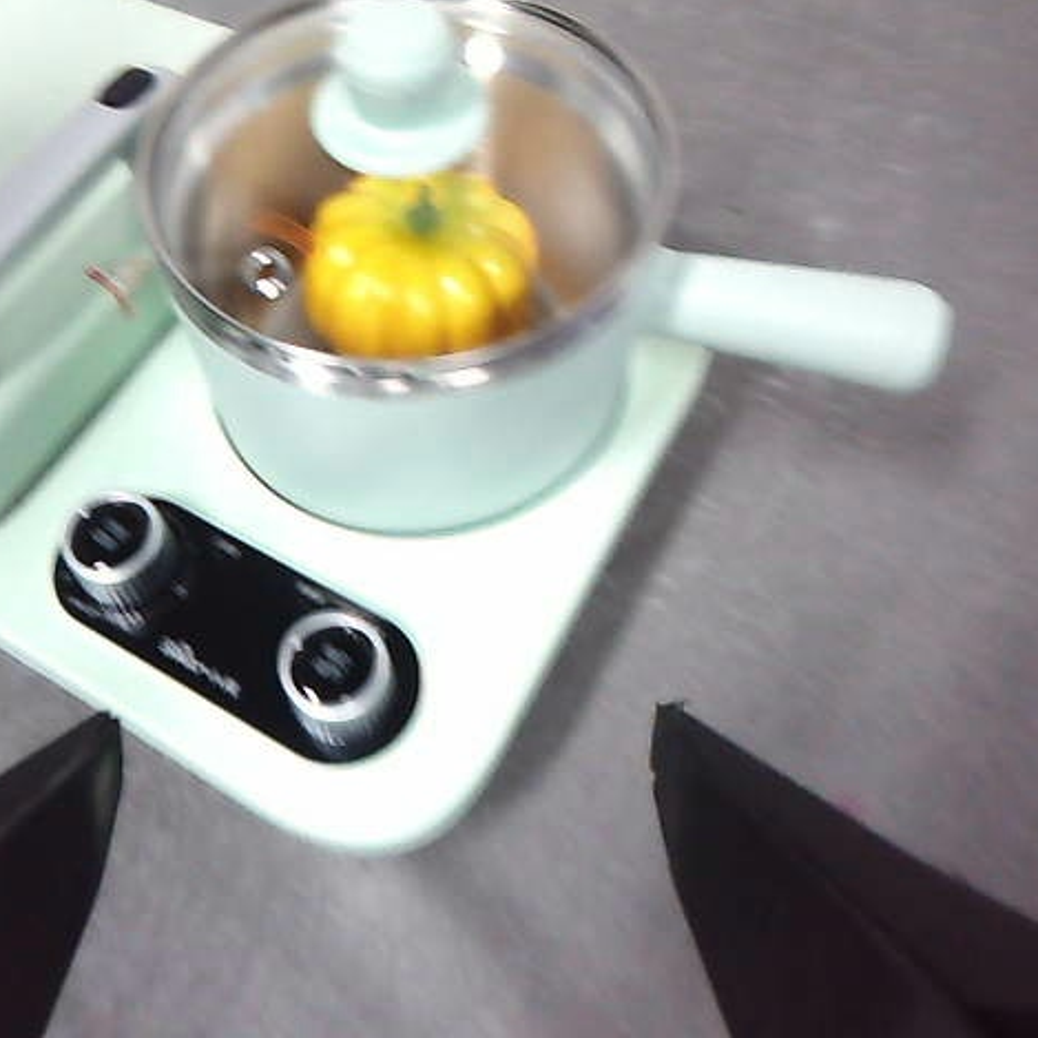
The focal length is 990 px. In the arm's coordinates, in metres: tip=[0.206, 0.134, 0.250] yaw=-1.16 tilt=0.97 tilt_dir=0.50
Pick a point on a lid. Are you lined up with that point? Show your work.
Lid: at (313, 209)
Spot straight below the gripper: (469, 1005)
Offset right in the picture ~ -0.042 m
Offset up in the picture ~ 0.242 m
Picture right, in the arm's axes = (cos(yaw), sin(yaw)) = (cos(-1.16), sin(-1.16)) = (0.399, -0.917)
Picture up, in the arm's axes = (-sin(yaw), cos(yaw)) = (0.917, 0.399)
Move = offset right * picture right + offset up * picture up = -0.042 * (0.399, -0.917) + 0.242 * (0.917, 0.399) = (0.205, 0.135) m
Goal = tip + move = (0.206, 0.134) + (0.205, 0.135) = (0.411, 0.269) m
Distance to move = sqrt(0.205**2 + 0.135**2) = 0.245 m
Lined up (within 0.02 m)? 0.245 >= 0.02, so no
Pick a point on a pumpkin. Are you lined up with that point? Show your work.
Pumpkin: at (421, 264)
Spot straight below the gripper: (469, 1005)
Offset right in the picture ~ -0.003 m
Offset up in the picture ~ 0.203 m
Picture right, in the arm's axes = (cos(yaw), sin(yaw)) = (cos(-1.16), sin(-1.16)) = (0.399, -0.917)
Picture up, in the arm's axes = (-sin(yaw), cos(yaw)) = (0.917, 0.399)
Move = offset right * picture right + offset up * picture up = -0.003 * (0.399, -0.917) + 0.203 * (0.917, 0.399) = (0.185, 0.084) m
Goal = tip + move = (0.206, 0.134) + (0.185, 0.084) = (0.391, 0.218) m
Distance to move = sqrt(0.185**2 + 0.084**2) = 0.203 m
Lined up (within 0.02 m)? 0.203 >= 0.02, so no
